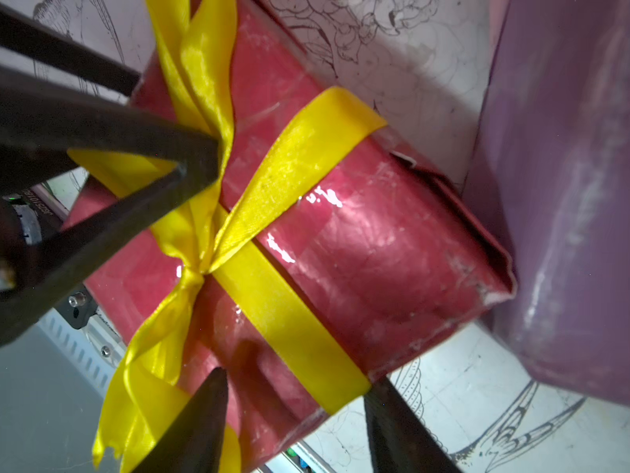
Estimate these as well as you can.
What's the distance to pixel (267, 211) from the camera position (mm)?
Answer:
84 millimetres.
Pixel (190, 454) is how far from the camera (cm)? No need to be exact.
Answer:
6 centimetres.
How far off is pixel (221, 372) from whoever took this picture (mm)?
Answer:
89 millimetres.
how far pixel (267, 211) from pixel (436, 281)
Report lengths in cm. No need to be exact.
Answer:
5 centimetres.
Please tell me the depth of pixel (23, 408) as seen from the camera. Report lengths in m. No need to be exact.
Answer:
0.29 metres.
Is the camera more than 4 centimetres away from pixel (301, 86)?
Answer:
Yes.
